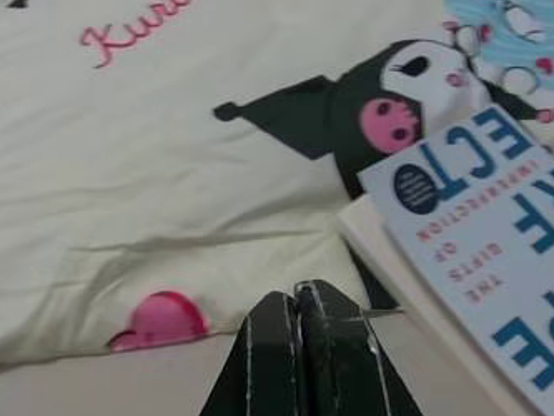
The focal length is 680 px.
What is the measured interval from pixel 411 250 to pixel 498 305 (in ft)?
0.194

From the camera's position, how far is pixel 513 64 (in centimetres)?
49.4

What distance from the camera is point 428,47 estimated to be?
1.638ft

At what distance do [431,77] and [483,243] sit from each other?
0.431 ft

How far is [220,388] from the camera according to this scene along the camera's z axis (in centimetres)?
8.4

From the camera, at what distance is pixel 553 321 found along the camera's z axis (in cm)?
40.3

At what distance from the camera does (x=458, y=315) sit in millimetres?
395

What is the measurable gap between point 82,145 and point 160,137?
0.183 feet

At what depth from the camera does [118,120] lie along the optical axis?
48.2 centimetres

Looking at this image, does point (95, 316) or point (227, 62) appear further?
point (227, 62)

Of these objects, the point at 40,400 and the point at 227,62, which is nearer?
the point at 40,400

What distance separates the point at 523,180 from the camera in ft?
1.489

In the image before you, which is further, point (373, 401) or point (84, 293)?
point (84, 293)

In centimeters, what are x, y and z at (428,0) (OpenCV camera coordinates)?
(11.3, -15.3, 52.2)

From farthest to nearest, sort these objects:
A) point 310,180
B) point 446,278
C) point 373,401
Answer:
point 310,180
point 446,278
point 373,401

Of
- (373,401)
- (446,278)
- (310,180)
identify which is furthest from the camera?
(310,180)

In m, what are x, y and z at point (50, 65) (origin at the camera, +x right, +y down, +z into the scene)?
(-0.170, -0.106, 0.516)

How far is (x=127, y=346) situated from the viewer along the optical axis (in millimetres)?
448

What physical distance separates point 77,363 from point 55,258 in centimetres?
7.2

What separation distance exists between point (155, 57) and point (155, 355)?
21.7 cm

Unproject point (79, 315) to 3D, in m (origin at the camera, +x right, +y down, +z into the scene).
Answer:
(-0.128, 0.070, 0.437)

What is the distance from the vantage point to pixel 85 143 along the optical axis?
1.559ft

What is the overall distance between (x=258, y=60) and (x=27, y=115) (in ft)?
0.565
